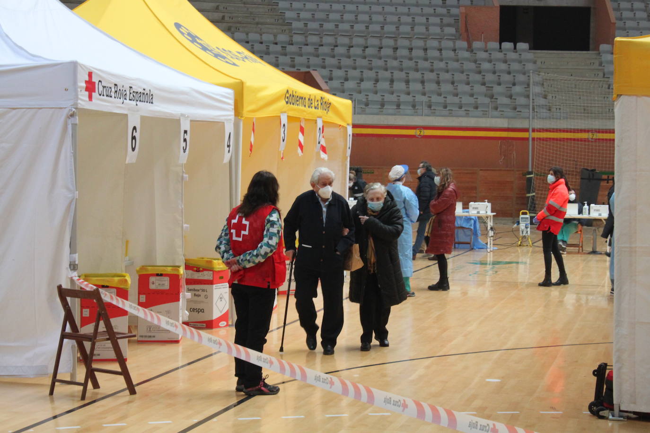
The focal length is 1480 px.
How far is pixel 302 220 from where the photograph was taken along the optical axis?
11.8 metres

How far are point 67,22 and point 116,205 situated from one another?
159cm

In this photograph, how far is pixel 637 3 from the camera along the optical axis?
5055cm

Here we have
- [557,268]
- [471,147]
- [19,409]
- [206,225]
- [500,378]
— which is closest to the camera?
[19,409]

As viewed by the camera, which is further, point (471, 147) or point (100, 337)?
point (471, 147)

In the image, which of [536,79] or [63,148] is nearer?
[63,148]

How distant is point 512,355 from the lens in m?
12.4

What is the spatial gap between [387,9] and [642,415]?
40.7 metres

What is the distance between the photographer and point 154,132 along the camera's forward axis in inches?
543

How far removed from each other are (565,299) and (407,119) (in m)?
24.2

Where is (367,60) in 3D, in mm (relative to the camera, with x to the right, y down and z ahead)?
(1279, -4655, 44331)

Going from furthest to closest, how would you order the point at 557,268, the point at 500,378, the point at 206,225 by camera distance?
the point at 557,268 → the point at 206,225 → the point at 500,378

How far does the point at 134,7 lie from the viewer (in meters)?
15.8

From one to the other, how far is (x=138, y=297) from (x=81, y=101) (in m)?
3.35

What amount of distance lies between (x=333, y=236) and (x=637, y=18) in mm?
39024

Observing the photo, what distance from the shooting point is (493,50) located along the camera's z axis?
45939mm

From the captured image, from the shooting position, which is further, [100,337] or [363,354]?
[363,354]

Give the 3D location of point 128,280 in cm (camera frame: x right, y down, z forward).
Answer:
(-158, 51, 1193)

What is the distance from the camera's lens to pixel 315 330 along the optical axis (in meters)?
12.5

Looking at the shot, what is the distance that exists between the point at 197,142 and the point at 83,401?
566cm

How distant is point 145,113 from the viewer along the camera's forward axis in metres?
11.7

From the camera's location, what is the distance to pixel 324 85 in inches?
1414

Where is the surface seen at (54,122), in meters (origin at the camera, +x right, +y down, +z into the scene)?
(-1.86, -0.65, 10.21)
